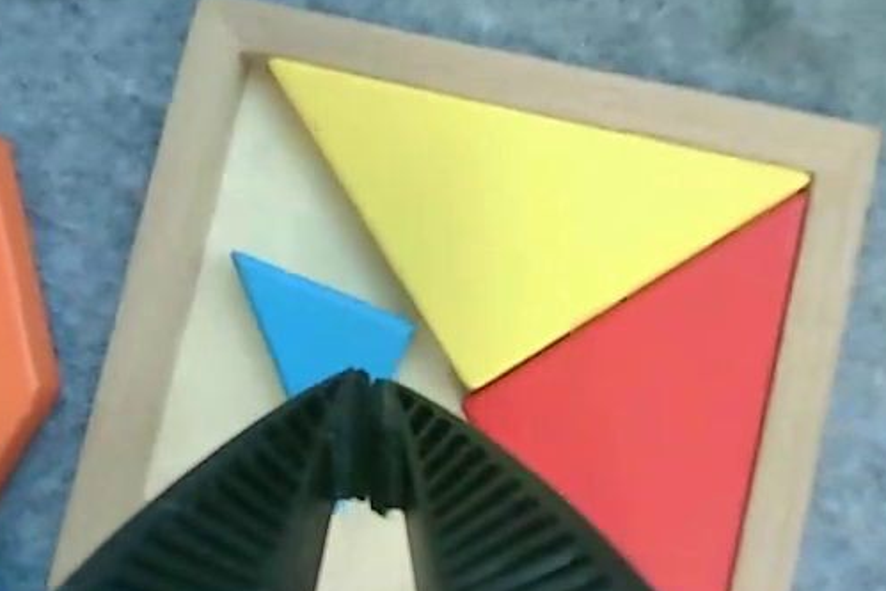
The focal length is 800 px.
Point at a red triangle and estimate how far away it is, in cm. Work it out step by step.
Position in the image: (650, 407)
Opposite edges: (521, 365), (765, 415)
Size in pixels = sqrt((765 - 521)**2 + (415 - 365)**2) = 249 px
Actual size ~ 4.1 cm
Distance = focal length * actual size / size in pixels = 800 * 4.1 / 249 = 13.2 cm
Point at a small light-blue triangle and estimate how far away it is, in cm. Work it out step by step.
Position in the image: (320, 327)
Opposite edges: (284, 389), (326, 286)
Size in pixels = sqrt((326 - 284)**2 + (389 - 286)**2) = 111 px
Actual size ~ 2.0 cm
Distance = focal length * actual size / size in pixels = 800 * 2.0 / 111 = 14.4 cm
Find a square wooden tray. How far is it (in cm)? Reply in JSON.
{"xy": [505, 68], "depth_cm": 14.1}
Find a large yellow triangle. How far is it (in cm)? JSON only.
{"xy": [524, 220], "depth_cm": 13.8}
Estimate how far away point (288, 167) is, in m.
0.147
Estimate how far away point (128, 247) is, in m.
0.149
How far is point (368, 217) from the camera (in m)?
0.139
